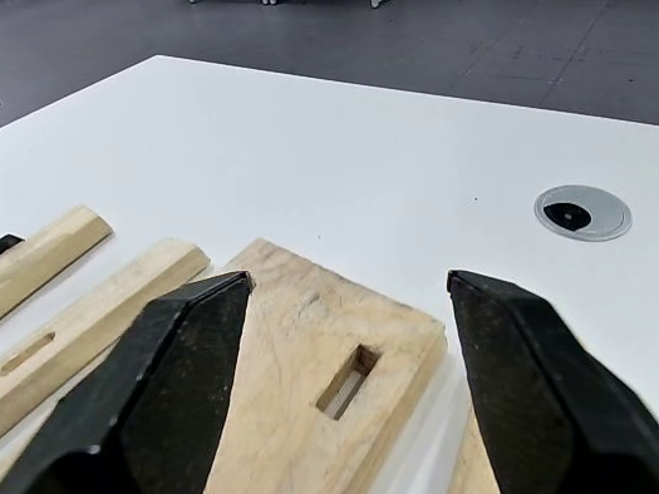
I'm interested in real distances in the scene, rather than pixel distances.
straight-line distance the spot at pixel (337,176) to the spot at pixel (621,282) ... 22.4 centimeters
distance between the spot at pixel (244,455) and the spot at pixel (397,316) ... 9.0 centimeters
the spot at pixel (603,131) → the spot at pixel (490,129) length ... 9.0 centimeters
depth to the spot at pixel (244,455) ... 15.2 centimeters
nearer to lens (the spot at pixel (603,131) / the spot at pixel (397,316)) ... the spot at pixel (397,316)
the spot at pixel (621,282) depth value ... 21.1 centimeters
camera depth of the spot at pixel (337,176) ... 34.2 centimeters
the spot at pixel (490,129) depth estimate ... 34.8 centimeters
